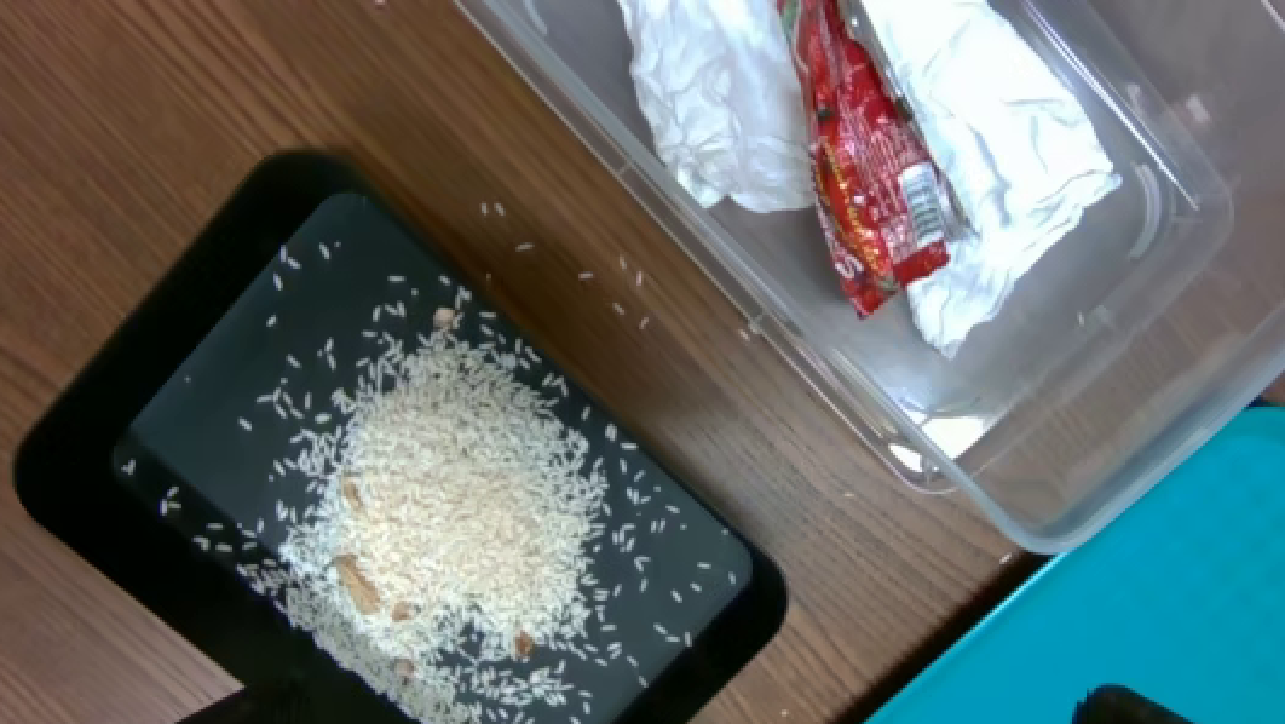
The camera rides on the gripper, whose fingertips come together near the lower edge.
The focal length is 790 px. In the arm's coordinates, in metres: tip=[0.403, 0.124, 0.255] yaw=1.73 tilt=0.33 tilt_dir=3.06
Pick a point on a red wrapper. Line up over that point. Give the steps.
Red wrapper: pixel (884, 209)
Going straight down, the gripper lands at: (654, 431)
Error right in the picture ≈ 0.092 m
Error up in the picture ≈ 0.095 m
Picture right, in the arm's axes = (cos(yaw), sin(yaw)) = (cos(1.73), sin(1.73)) = (-0.159, 0.987)
Picture up, in the arm's axes = (-sin(yaw), cos(yaw)) = (-0.987, -0.159)
Move = error right · picture right + error up · picture up = 0.092 · (-0.159, 0.987) + 0.095 · (-0.987, -0.159) = (-0.108, 0.076) m
Target = tip + move = (0.403, 0.124) + (-0.108, 0.076) = (0.295, 0.200) m
Length of the move = √((-0.108)² + 0.076²) = 0.132 m
Already lined up (within 0.02 m)? 0.132 ≥ 0.02, so no
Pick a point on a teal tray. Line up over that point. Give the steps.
Teal tray: pixel (1262, 601)
Going straight down, the gripper lands at: (654, 431)
Error right in the picture ≈ 0.298 m
Error up in the picture ≈ -0.084 m
Picture right, in the arm's axes = (cos(yaw), sin(yaw)) = (cos(1.73), sin(1.73)) = (-0.159, 0.987)
Picture up, in the arm's axes = (-sin(yaw), cos(yaw)) = (-0.987, -0.159)
Move = error right · picture right + error up · picture up = 0.298 · (-0.159, 0.987) + (-0.084) · (-0.987, -0.159) = (0.036, 0.307) m
Target = tip + move = (0.403, 0.124) + (0.036, 0.307) = (0.439, 0.431) m
Length of the move = √(0.036² + 0.307²) = 0.309 m
Already lined up (within 0.02 m)? 0.309 ≥ 0.02, so no
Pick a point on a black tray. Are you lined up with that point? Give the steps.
Black tray: pixel (136, 437)
Going straight down, the gripper lands at: (654, 431)
Error right in the picture ≈ -0.225 m
Error up in the picture ≈ -0.002 m
Picture right, in the arm's axes = (cos(yaw), sin(yaw)) = (cos(1.73), sin(1.73)) = (-0.159, 0.987)
Picture up, in the arm's axes = (-sin(yaw), cos(yaw)) = (-0.987, -0.159)
Move = error right · picture right + error up · picture up = -0.225 · (-0.159, 0.987) + (-0.002) · (-0.987, -0.159) = (0.038, -0.222) m
Target = tip + move = (0.403, 0.124) + (0.038, -0.222) = (0.441, -0.098) m
Length of the move = √(0.038² + (-0.222)²) = 0.225 m
Lined up (within 0.02 m)? 0.225 ≥ 0.02, so no
